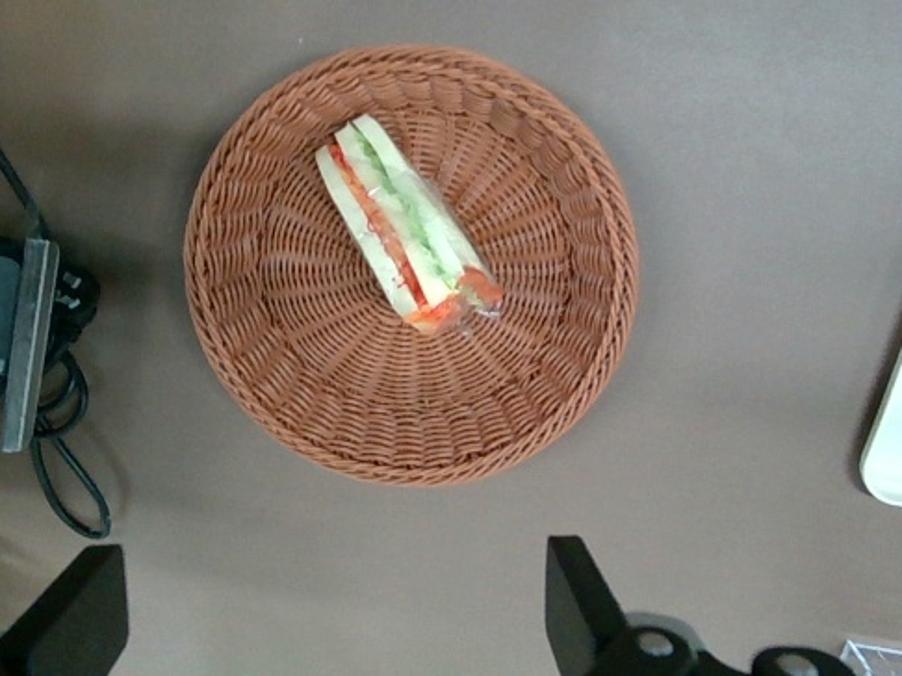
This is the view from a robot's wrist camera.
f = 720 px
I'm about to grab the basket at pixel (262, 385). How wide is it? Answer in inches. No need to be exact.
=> about 11 inches
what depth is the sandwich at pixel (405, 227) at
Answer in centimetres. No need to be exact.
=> about 42 centimetres
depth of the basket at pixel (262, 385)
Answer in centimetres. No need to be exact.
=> about 50 centimetres
